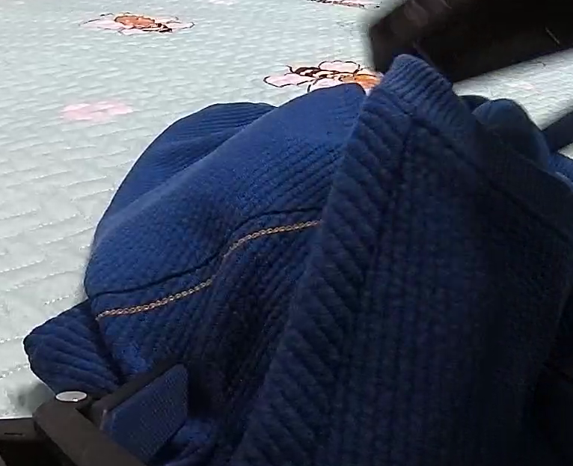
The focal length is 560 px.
Which of the point at 561,93 and the point at 102,3 is the camera farther from?
Answer: The point at 102,3.
Find the depth of the point at 206,24. Roughly is fine.
Answer: 69 cm.
camera to the point at 41,191 distance pls
Roughly is fine.
Answer: 27 cm.
what depth is the point at 86,173 at
Roughly is fine.
Answer: 30 cm.
Need to know the nearer one: the point at 40,22 or the point at 179,7.
Answer: The point at 40,22.
Give me the direct distance from the point at 102,3 to the point at 40,22. Roughly is fine.
Answer: 17 cm.
